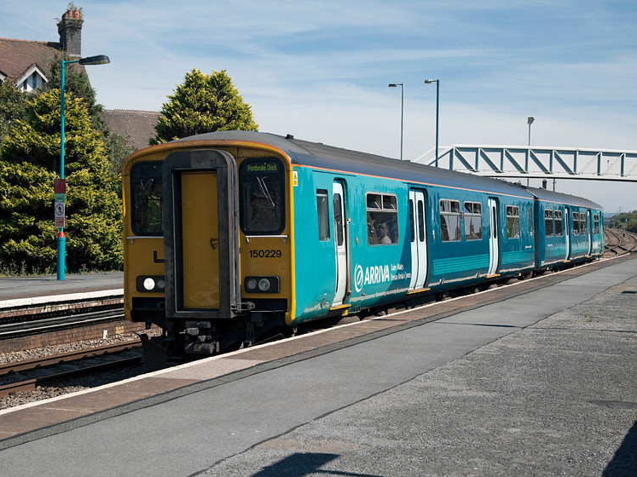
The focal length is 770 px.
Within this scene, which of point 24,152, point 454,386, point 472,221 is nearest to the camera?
point 454,386

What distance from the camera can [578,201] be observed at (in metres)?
33.1

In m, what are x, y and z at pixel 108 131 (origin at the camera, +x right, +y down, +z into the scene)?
(-11.34, -5.79, 41.87)

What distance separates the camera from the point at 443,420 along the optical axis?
6393 mm

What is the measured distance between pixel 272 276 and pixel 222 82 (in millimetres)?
33760

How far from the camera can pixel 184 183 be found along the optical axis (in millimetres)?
10423

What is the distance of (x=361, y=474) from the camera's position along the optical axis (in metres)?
5.01

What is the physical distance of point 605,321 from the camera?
13124 mm

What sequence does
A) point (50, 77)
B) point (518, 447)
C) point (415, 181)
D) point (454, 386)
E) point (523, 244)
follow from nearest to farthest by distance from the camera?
point (518, 447)
point (454, 386)
point (415, 181)
point (523, 244)
point (50, 77)

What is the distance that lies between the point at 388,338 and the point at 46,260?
69.0ft

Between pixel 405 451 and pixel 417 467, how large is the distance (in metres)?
0.36

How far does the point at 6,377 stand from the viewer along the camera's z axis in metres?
11.8

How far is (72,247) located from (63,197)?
5.95 m

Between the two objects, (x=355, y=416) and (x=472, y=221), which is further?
(x=472, y=221)

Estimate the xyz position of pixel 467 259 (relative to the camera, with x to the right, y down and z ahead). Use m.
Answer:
(3.50, 0.49, 18.12)

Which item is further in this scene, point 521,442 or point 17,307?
point 17,307

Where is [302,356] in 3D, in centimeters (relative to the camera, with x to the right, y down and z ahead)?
(-20, 144, 944)

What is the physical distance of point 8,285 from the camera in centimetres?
2189

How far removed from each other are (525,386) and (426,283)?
806cm

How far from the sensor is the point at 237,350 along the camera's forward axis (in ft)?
33.7

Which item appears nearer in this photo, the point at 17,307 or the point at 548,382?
the point at 548,382

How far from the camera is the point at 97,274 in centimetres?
2840

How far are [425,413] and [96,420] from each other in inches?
108
